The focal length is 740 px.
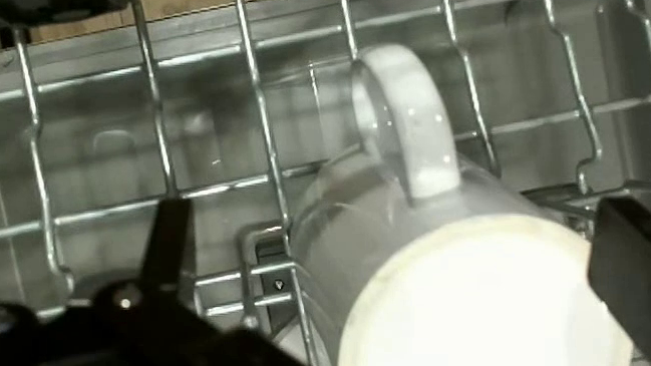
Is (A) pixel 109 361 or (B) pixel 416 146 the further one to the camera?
(B) pixel 416 146

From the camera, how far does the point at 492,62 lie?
0.708 m

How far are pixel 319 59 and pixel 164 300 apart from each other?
0.618 metres

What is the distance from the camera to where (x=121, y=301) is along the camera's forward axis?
0.112 metres

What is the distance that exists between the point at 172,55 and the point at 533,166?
35.6 cm

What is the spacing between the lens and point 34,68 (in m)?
0.684

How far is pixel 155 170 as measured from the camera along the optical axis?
71.8 centimetres

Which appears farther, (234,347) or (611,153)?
(611,153)

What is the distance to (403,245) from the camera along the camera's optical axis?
0.193 metres

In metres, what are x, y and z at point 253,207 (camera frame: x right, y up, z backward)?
(-0.072, -0.024, -0.723)

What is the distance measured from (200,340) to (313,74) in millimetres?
635

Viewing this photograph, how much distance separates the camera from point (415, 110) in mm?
205

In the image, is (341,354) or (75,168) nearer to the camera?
(341,354)

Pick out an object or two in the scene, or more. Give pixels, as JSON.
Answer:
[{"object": "wire rack", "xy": [252, 50]}]

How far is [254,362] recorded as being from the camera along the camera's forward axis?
0.305 feet

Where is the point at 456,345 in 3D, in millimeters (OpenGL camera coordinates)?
(35, -43, -202)

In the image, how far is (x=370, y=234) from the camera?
0.674 ft

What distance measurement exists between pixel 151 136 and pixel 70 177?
9.0 centimetres
